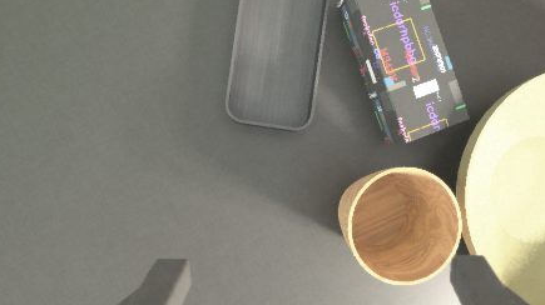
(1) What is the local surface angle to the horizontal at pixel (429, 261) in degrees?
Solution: 85
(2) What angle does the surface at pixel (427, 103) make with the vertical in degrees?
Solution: 90
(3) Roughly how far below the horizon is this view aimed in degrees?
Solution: 86
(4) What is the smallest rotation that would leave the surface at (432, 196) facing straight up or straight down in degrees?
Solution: 84
